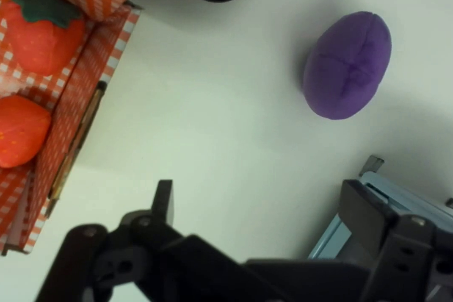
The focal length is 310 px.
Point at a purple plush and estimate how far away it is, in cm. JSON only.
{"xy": [348, 67], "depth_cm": 23.6}
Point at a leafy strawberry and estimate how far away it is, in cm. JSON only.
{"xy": [43, 52], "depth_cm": 20.4}
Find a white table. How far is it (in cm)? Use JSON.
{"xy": [202, 124], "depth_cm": 28.9}
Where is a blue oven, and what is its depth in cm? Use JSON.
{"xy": [333, 240], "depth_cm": 33.6}
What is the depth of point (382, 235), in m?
0.124
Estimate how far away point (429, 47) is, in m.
0.294
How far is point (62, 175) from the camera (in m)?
0.182
